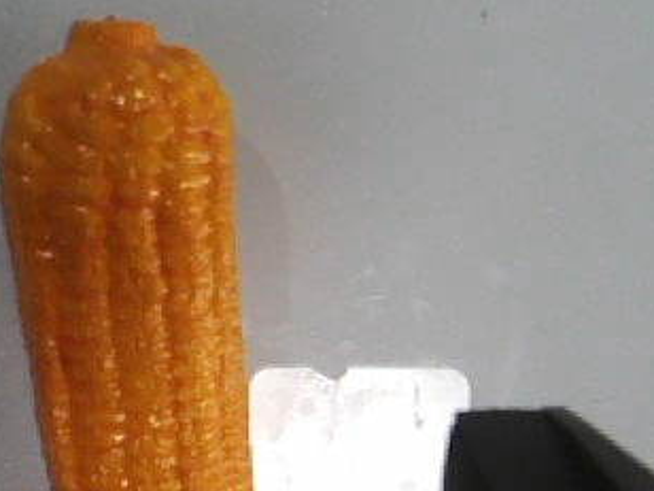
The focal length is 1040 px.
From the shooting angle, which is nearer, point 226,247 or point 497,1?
point 226,247

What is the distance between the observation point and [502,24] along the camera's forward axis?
0.24 metres

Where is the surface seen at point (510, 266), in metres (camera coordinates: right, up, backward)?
(0.041, -0.005, -0.243)

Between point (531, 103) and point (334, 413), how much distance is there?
8.2cm

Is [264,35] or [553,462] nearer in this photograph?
[553,462]

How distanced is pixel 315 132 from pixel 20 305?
0.08m

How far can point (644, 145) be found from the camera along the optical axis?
0.802ft

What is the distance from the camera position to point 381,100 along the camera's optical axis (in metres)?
0.23

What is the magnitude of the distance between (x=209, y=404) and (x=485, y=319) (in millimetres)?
76

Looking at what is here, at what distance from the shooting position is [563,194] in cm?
24.3

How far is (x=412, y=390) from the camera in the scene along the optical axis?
242 mm

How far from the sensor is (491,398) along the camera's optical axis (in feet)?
0.80

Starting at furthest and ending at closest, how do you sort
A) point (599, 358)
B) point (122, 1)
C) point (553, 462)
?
1. point (599, 358)
2. point (122, 1)
3. point (553, 462)

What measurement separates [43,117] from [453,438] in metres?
0.10

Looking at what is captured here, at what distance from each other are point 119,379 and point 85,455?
16 millimetres

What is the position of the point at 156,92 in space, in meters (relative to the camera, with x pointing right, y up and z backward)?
(-0.030, 0.027, -0.184)

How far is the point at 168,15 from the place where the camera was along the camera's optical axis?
22.4 centimetres

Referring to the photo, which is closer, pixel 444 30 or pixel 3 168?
pixel 3 168

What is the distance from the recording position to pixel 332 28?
0.755ft

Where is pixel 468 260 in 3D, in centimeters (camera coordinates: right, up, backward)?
(3.1, -0.3, -24.1)

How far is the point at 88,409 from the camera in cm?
18.9

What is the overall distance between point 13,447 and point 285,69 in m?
0.10

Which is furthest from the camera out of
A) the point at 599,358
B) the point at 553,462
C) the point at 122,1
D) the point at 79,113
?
the point at 599,358
